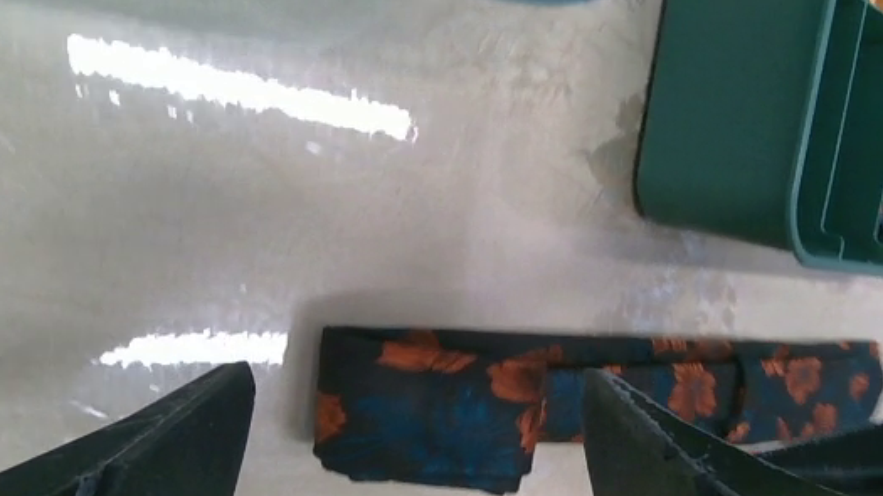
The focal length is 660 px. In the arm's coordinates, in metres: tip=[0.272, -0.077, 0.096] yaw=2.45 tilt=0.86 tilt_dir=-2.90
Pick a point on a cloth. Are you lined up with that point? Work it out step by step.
Cloth: pixel (417, 406)
Spot straight below the gripper: (269, 299)
Error right in the image ≈ 0.033 m
Error up in the image ≈ -0.032 m
Image right, in the arm's axes = (cos(yaw), sin(yaw)) = (cos(2.45), sin(2.45)) = (-0.770, 0.638)
Image up, in the arm's axes = (-sin(yaw), cos(yaw)) = (-0.638, -0.770)
Move = error right * image right + error up * image up = 0.033 * (-0.770, 0.638) + (-0.032) * (-0.638, -0.770) = (-0.005, 0.046) m
Target = tip + move = (0.272, -0.077) + (-0.005, 0.046) = (0.267, -0.031) m
Length of the move = sqrt((-0.005)^2 + 0.046^2) = 0.046 m
Lined up (within 0.02 m)? 0.046 >= 0.02, so no
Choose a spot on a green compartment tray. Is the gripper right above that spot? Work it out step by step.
Green compartment tray: pixel (769, 140)
Spot straight below the gripper: (269, 299)
Error right in the image ≈ 0.173 m
Error up in the image ≈ 0.054 m
Image right, in the arm's axes = (cos(yaw), sin(yaw)) = (cos(2.45), sin(2.45)) = (-0.770, 0.638)
Image up, in the arm's axes = (-sin(yaw), cos(yaw)) = (-0.638, -0.770)
Move = error right * image right + error up * image up = 0.173 * (-0.770, 0.638) + 0.054 * (-0.638, -0.770) = (-0.168, 0.069) m
Target = tip + move = (0.272, -0.077) + (-0.168, 0.069) = (0.104, -0.008) m
Length of the move = sqrt((-0.168)^2 + 0.069^2) = 0.182 m
Lined up (within 0.02 m)? 0.182 >= 0.02, so no
